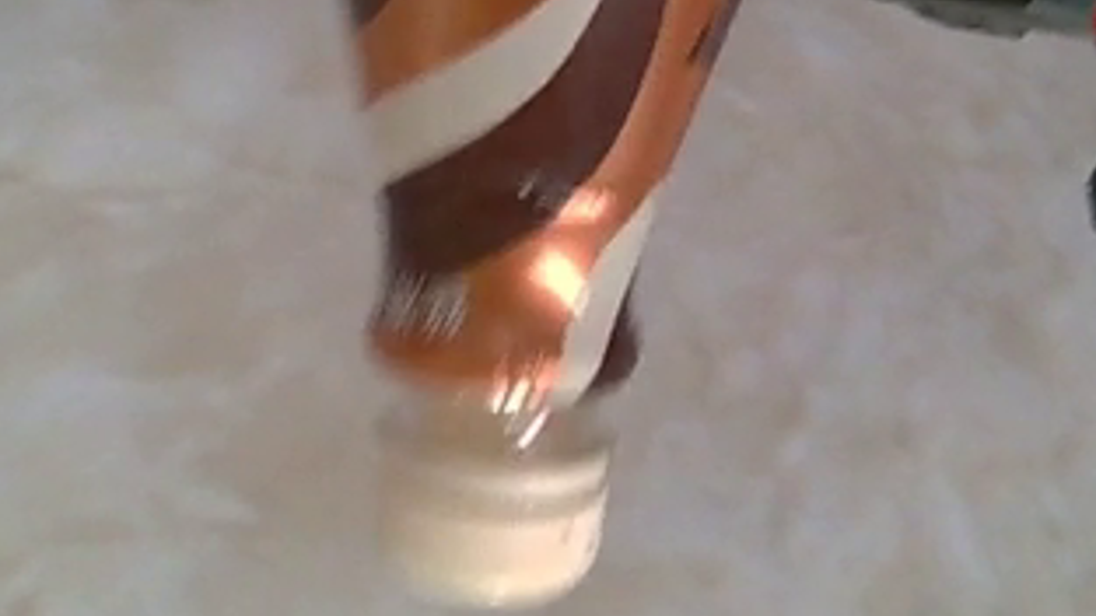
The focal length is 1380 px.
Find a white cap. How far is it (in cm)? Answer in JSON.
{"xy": [484, 530], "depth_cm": 17.7}
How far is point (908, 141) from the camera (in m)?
0.518
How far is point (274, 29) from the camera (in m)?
0.369
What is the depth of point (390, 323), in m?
0.177
